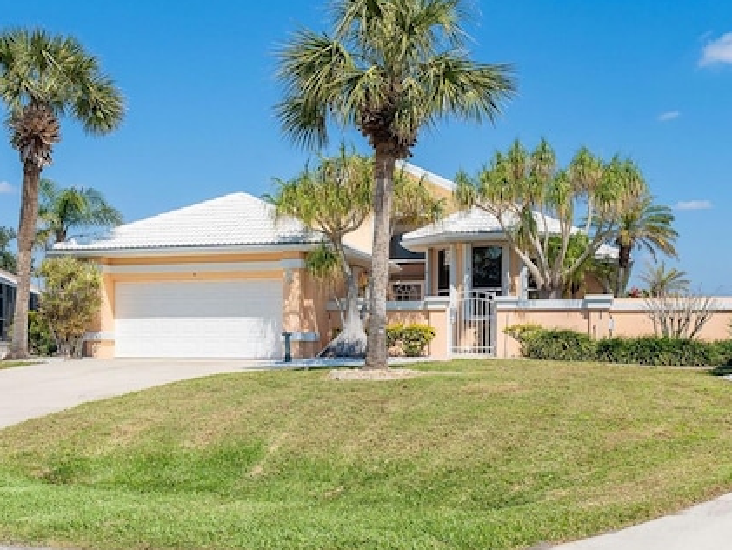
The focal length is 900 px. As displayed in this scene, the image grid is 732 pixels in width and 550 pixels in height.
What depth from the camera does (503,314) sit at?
22.9m

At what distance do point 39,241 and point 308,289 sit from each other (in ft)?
73.5

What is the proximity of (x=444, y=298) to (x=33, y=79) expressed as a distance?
12723 millimetres

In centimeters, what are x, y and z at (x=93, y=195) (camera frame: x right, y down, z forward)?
(-1326, -385, 4331)

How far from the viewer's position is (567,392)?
13.6 meters

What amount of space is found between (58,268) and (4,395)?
30.8 ft

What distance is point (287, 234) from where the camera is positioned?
24859 mm

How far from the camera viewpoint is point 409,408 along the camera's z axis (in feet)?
42.0

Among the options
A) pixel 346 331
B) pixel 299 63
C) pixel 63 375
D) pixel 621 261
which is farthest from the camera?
pixel 621 261

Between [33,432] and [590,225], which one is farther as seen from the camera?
[590,225]

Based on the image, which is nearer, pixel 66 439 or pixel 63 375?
pixel 66 439

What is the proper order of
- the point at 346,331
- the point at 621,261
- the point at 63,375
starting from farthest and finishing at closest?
the point at 621,261
the point at 346,331
the point at 63,375

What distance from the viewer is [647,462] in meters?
9.65

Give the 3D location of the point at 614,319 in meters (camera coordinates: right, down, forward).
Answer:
(5.84, 1.04, 21.65)

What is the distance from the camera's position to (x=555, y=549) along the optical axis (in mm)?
7051

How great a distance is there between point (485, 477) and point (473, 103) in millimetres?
7754

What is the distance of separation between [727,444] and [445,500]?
10.7ft

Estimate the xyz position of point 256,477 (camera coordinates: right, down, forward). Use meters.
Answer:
(-1.29, 2.38, 10.57)

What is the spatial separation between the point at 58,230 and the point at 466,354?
25186mm

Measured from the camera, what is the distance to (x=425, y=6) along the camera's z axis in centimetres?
1560

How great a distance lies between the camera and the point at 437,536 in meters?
7.27

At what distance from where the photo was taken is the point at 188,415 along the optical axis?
1322 centimetres
